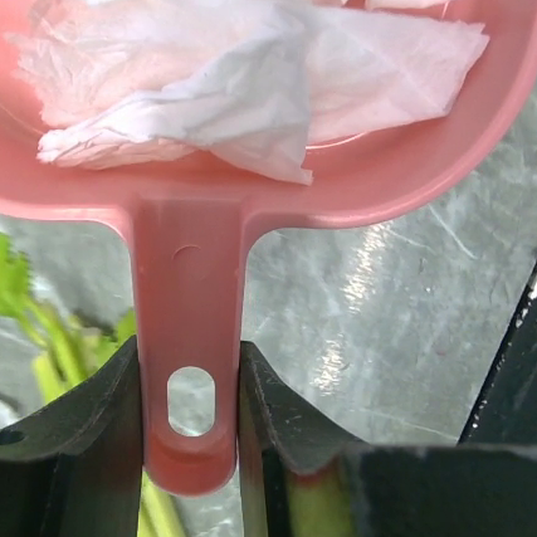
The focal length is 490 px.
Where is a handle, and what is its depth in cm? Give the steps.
Position in the image: (189, 249)
Edge pixels: (138, 349), (238, 344)
Size in the image = sqrt((238 - 138)**2 + (349 - 344)**2) = 100 px
True size ~ 2.3 cm
Depth = focal length * true size / size in the image = 490 * 2.3 / 100 = 11.3 cm
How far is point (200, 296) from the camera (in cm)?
10.7
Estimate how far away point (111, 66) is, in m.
0.106
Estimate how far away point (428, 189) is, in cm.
10.1
